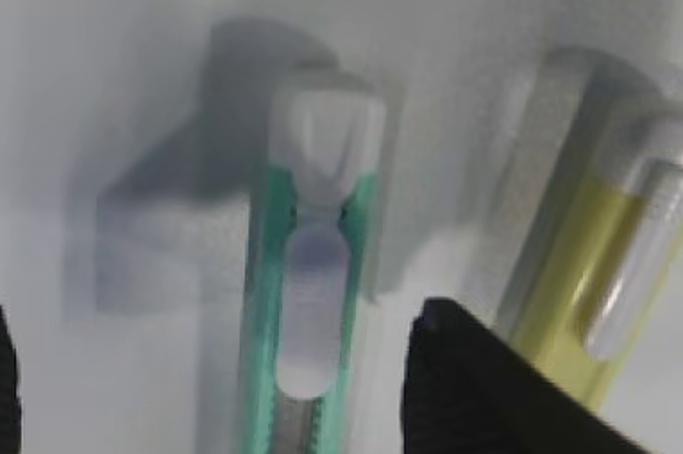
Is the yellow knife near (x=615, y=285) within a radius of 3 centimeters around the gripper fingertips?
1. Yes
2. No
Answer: 2
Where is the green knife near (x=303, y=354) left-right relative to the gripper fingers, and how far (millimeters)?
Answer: right 14 millimeters
